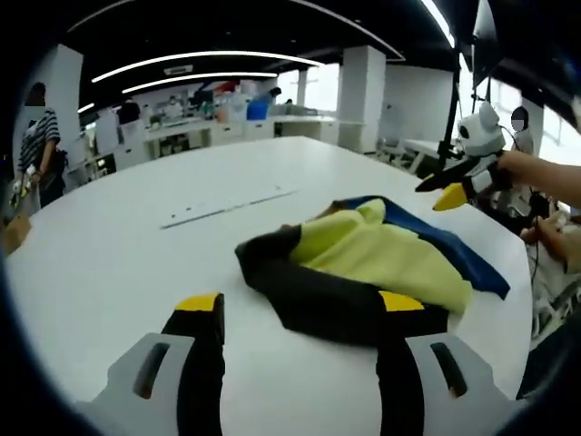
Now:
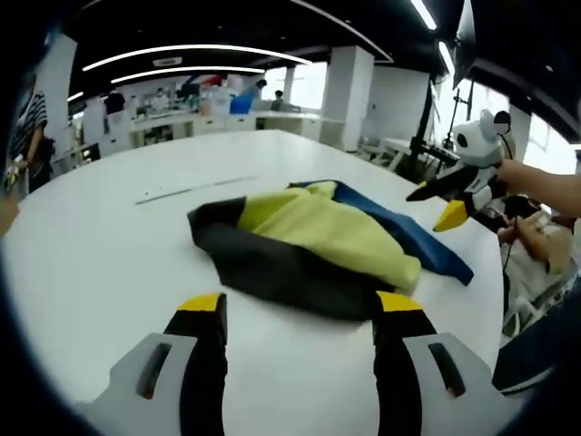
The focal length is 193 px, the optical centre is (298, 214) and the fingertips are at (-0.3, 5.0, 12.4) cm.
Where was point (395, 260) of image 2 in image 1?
[457, 290]
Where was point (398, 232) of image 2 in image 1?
[452, 255]
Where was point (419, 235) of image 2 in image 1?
[465, 253]
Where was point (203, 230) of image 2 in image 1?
[256, 267]
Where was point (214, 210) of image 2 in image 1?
[266, 243]
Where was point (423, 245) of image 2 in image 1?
[469, 264]
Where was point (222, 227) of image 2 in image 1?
[278, 264]
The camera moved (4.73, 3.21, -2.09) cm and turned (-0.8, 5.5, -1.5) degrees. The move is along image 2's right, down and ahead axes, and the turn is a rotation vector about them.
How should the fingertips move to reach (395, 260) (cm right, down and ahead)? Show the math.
Match in image 1: (457, 290)
Lens distortion: too large to triangulate
Depth ≈ 17.1 cm
Right of the camera ≈ 9.6 cm
Down from the camera ≈ 4.6 cm
Offset = (right, down, depth) - fingertips = (9.6, 4.6, 17.1) - (-0.3, 5.0, 12.4) = (9.9, -0.4, 4.7) cm
If I closed now, would that point be between the fingertips? no
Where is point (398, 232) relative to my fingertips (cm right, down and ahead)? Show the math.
Match in image 1: (452, 255)
Lens distortion: too large to triangulate
Depth ≈ 25.2 cm
Right of the camera ≈ 14.4 cm
Down from the camera ≈ 2.6 cm
Offset = (right, down, depth) - fingertips = (14.4, 2.6, 25.2) - (-0.3, 5.0, 12.4) = (14.7, -2.4, 12.8) cm
If I closed now, would that point be between the fingertips? no
